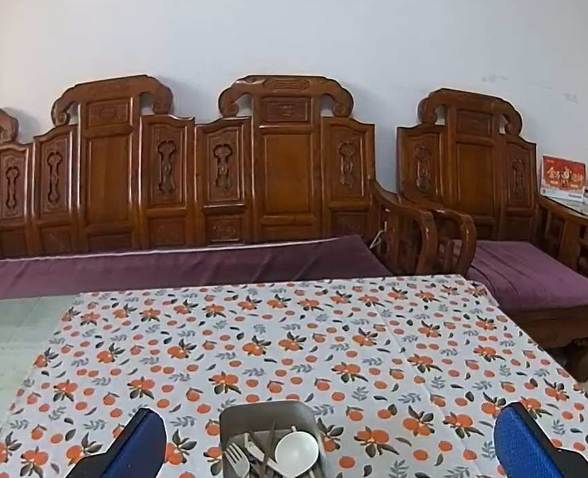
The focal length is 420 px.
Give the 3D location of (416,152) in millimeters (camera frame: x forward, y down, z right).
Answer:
(1678, -369, 504)

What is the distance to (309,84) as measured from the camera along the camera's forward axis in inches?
62.18

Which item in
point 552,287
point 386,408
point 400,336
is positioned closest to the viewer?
point 386,408

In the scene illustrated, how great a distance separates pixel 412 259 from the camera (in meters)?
1.24

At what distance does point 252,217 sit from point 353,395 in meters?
1.08

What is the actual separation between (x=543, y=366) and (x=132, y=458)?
78.7cm

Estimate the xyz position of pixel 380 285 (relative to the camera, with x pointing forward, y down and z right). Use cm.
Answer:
(100.2, 11.1, 20.9)

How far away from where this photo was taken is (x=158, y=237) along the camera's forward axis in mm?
1575

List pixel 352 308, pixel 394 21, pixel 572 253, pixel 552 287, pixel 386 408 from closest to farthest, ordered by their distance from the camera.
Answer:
pixel 386 408 → pixel 352 308 → pixel 552 287 → pixel 572 253 → pixel 394 21

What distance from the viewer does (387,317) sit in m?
0.85

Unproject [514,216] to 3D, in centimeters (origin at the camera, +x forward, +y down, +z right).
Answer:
(171.4, -12.3, 98.9)

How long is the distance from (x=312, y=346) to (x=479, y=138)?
137.6cm

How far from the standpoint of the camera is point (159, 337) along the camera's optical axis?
76.6 cm

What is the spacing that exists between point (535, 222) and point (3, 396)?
200.5cm

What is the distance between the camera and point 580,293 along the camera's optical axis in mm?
1187

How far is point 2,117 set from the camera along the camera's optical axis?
143.7 cm

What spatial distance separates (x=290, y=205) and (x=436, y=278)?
73.1 centimetres

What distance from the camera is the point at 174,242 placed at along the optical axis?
158.7cm

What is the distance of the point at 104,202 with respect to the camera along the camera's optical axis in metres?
1.54

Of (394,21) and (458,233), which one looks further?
(394,21)

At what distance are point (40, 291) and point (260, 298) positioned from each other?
805mm

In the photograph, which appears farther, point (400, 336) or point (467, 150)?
point (467, 150)

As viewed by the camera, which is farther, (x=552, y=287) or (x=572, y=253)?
(x=572, y=253)
